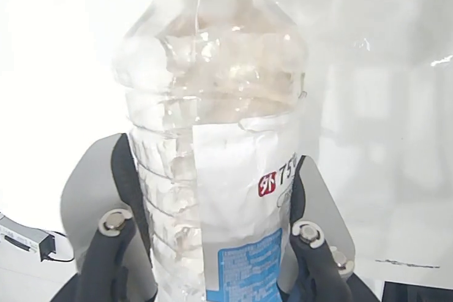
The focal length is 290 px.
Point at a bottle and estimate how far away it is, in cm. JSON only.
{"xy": [209, 68], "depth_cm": 7.9}
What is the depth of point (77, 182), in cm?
10.9
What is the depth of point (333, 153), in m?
0.158
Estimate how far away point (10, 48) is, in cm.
18.1
